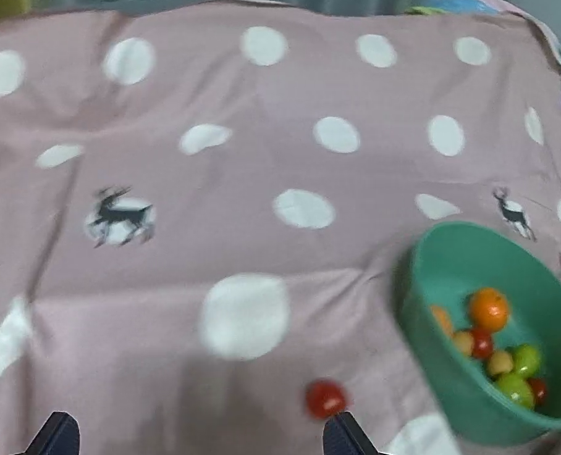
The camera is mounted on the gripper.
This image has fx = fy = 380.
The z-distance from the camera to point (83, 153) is 461 mm.
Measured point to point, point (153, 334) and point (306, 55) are 502 mm apart.
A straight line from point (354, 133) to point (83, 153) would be 396 mm long.
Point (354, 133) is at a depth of 580 mm.
